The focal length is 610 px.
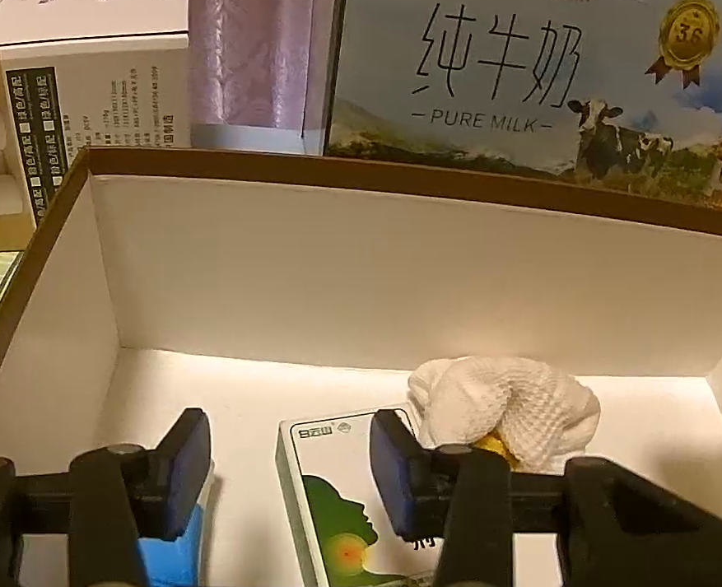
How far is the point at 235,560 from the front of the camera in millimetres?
227

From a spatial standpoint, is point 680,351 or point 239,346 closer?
point 239,346

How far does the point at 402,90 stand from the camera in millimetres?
303

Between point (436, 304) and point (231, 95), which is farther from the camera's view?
point (231, 95)

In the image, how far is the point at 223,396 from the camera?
0.282m

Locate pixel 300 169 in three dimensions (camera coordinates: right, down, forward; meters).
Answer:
(-0.022, -0.046, 0.225)

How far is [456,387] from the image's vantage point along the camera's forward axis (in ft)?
0.774

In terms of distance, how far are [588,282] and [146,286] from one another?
7.86 inches

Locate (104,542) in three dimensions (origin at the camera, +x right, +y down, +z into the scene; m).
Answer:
(-0.032, 0.032, 0.070)

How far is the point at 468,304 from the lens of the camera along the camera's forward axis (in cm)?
27.5

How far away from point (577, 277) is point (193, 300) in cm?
17.4

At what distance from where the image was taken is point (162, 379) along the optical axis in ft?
0.923

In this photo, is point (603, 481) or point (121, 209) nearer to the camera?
point (603, 481)

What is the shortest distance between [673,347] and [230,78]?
1.167 m

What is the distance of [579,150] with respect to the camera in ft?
1.140

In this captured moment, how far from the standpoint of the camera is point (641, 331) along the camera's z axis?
29.7cm

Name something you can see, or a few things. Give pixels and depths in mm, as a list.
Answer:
- white box (227, 262): 252 mm
- carton (333, 491): 223 mm

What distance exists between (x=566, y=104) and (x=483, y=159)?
58 millimetres
